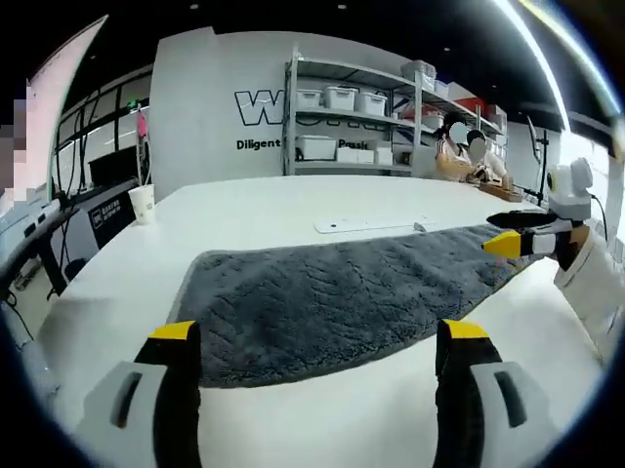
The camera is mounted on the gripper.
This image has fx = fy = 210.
[INFO] the paper cup at pixel (143, 203) ↔ the thin white strip at pixel (371, 225) distance (centimetres): 50.1
[INFO] measured distance the long dark grey towel at pixel (332, 292) to the white table at pixel (244, 210) (centimetres): 32.2
[INFO] lens-to-paper cup at pixel (143, 203) distance (centimetres): 34.6
[INFO] deeper of pixel (480, 260) and the long dark grey towel at pixel (332, 292): pixel (480, 260)
[INFO] the thin white strip at pixel (371, 225) distance from viewpoint (centimetres): 36.9
[INFO] camera depth of the white table at pixel (244, 210) (centimetres): 44.2
[INFO] pixel (379, 150) vs pixel (491, 273) closest: pixel (491, 273)
